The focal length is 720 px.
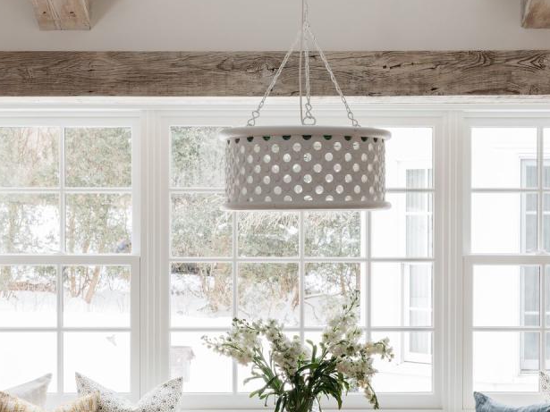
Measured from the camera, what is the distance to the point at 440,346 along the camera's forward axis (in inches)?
137

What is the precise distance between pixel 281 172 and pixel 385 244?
1956 mm

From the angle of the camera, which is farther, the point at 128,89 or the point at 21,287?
the point at 21,287

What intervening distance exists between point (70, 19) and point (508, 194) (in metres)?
2.18

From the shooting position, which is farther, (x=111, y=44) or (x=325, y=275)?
(x=325, y=275)

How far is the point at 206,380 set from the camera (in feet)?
11.6

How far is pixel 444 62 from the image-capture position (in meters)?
2.91

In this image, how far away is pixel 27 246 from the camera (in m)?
3.57

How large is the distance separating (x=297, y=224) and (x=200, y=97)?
88 cm

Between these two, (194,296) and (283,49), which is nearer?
(283,49)

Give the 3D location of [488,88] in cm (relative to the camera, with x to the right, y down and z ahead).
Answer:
(87, -48, 289)

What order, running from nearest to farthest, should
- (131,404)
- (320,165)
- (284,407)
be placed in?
(320,165), (284,407), (131,404)

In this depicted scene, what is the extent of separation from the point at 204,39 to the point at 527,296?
6.53 ft

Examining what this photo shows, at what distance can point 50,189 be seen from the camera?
3541 mm

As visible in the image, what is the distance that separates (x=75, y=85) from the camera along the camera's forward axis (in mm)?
2943

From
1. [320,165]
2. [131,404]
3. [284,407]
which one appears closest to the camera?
[320,165]

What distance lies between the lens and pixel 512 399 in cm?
347

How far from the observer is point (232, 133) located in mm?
1731

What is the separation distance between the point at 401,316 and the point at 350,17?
1.49 metres

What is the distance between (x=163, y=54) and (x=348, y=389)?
152cm

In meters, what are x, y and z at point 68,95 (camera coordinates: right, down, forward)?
(-0.84, -0.45, 2.95)

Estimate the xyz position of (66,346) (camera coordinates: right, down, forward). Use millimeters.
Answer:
(-1020, 689, 3565)

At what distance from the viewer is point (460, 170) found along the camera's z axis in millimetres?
3462
